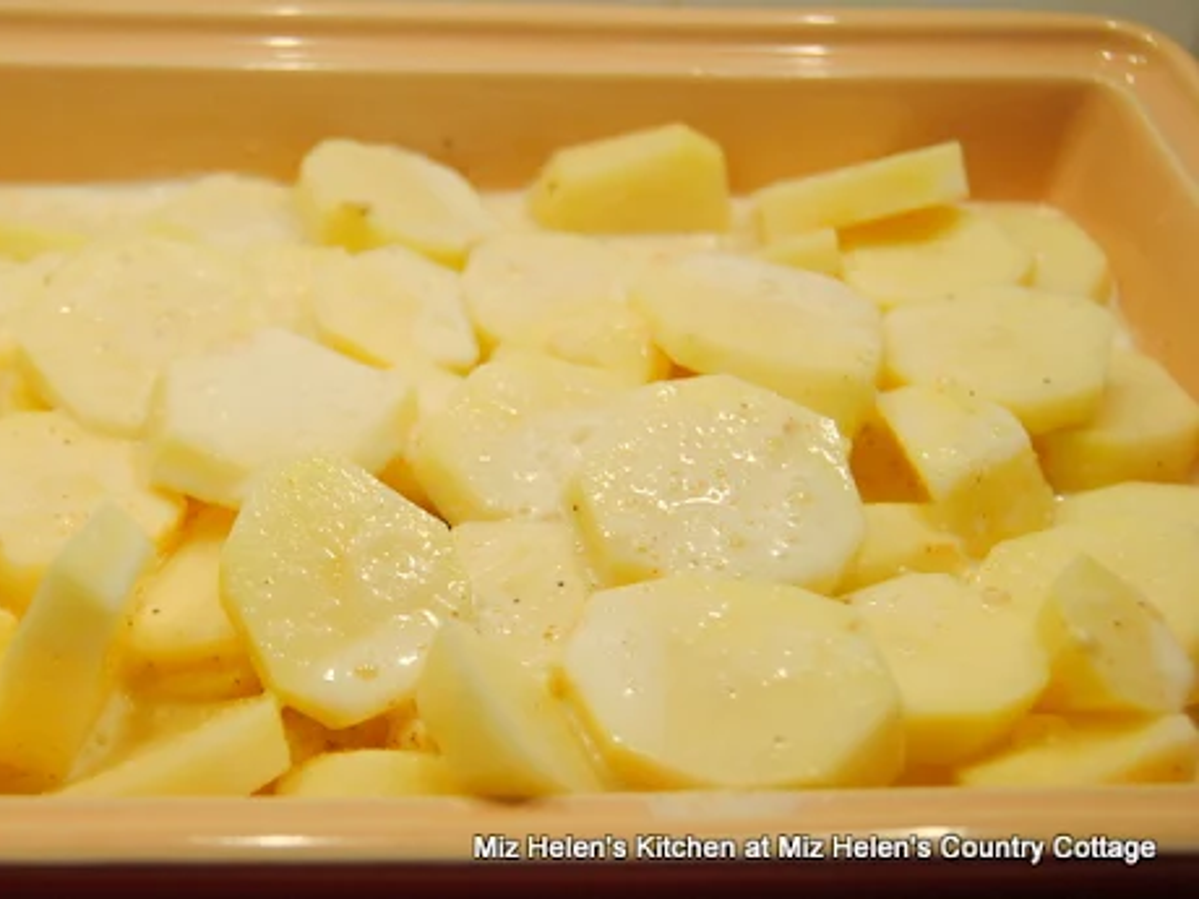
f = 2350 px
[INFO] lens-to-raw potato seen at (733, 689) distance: 15.9 inches
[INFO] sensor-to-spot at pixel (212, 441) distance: 17.8 inches
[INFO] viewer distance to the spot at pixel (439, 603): 16.7 inches
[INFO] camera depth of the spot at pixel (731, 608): 16.4 inches
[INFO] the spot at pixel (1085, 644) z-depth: 16.2 inches
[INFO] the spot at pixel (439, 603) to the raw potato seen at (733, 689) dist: 2.2 inches
